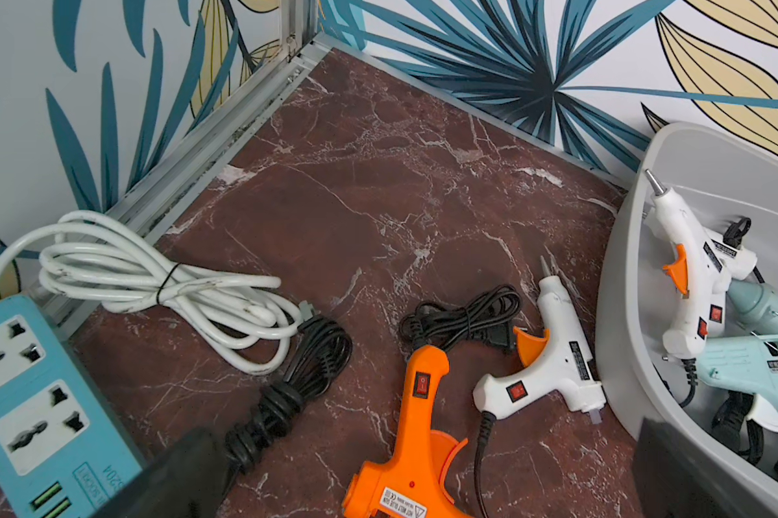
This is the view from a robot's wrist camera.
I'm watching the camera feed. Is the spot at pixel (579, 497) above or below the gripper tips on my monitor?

The spot at pixel (579, 497) appears below the gripper tips in the camera image.

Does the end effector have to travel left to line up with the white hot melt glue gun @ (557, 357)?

No

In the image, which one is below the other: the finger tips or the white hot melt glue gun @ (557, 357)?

The finger tips appear below the white hot melt glue gun @ (557, 357) in the image.

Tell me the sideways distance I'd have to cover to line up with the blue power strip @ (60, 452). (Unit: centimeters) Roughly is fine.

Centering the tool tip on the blue power strip @ (60, 452) calls for a sideways translation of 20 cm to the left.

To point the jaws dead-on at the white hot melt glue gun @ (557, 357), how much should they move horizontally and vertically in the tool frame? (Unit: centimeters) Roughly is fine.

The alignment correction needed for the white hot melt glue gun @ (557, 357) in the gripper's own frame is 10 cm to the right and 18 cm down.

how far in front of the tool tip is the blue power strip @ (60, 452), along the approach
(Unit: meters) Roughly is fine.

The fingertips would come level with the blue power strip @ (60, 452) after a forward move of 0.09 m.

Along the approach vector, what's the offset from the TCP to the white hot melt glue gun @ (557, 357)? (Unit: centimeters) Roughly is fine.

Along the gripper's pointing direction, the white hot melt glue gun @ (557, 357) lies ahead of the fingertips by 19 cm.

